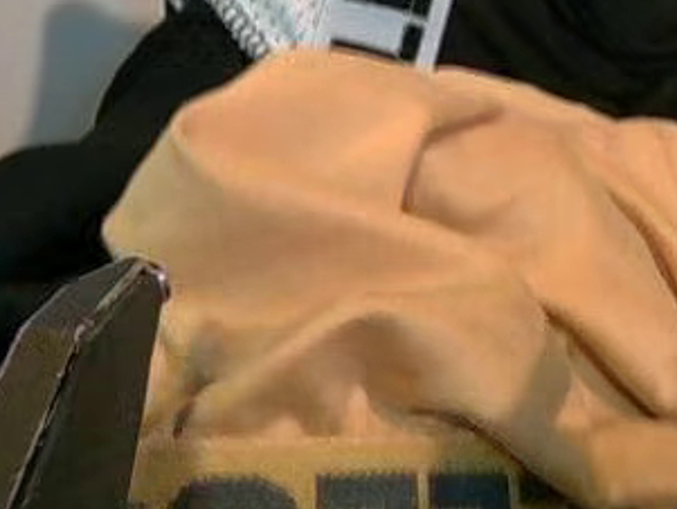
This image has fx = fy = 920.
Operator: What is the depth value of the point at (x=608, y=188) (cm)? A rough figure will do.
Robot: 18
Operator: Please determine whether the point at (x=626, y=228) is closer to the camera than the point at (x=241, y=39).
Robot: yes
Operator: Let me know the depth of the point at (x=662, y=289). In cm, please. A rough figure will do.
Robot: 17
Operator: The point at (x=192, y=302) nearer to the lens than the point at (x=124, y=352)?
Robot: no
Operator: What's the z-distance of the point at (x=363, y=165) from the camera (cm)? A rough figure will do.
Robot: 15
Operator: Please determine how far apart the point at (x=192, y=302) and the point at (x=608, y=188) are. In cm, please. A rough figure will do.
Robot: 9
Operator: Next, the distance between the point at (x=662, y=289) and the point at (x=241, y=39). In cm, please. A rough figure will do.
Robot: 13
